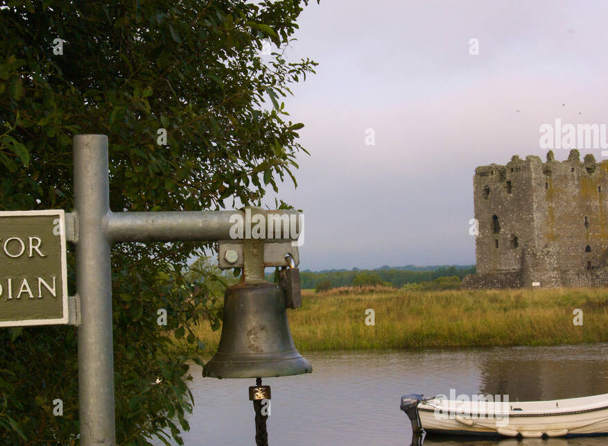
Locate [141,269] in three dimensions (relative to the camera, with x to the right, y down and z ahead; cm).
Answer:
(-109, 31, 565)

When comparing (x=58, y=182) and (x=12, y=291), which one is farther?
(x=58, y=182)

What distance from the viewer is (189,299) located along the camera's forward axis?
5.81 meters

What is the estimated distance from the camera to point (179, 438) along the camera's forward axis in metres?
5.62

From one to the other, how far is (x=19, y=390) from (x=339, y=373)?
24.0 meters

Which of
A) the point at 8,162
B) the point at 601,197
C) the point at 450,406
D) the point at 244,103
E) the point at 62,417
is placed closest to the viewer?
the point at 8,162

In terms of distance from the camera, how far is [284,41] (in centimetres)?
733

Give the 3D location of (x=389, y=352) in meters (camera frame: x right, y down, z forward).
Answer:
(3.45, 5.21, 34.11)

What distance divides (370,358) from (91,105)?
27436mm

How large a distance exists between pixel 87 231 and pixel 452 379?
25.4 metres

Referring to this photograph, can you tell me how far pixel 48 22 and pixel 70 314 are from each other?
11.5ft

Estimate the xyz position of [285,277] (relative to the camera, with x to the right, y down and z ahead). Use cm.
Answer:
(-8, 23, 354)

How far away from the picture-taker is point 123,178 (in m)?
5.34

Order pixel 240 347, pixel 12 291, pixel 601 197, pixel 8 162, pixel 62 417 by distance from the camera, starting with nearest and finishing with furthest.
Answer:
pixel 12 291 < pixel 240 347 < pixel 8 162 < pixel 62 417 < pixel 601 197

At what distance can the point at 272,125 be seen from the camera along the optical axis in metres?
6.38

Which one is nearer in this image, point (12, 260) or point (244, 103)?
point (12, 260)

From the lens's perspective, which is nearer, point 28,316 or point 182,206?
point 28,316

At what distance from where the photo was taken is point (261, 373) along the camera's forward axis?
3.35 meters

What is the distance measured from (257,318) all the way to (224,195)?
2278 mm

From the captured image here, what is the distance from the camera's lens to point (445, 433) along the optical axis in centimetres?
2112

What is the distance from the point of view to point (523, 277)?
2382 inches

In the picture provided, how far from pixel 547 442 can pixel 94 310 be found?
64.4 feet

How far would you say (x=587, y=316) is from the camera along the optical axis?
3762 cm
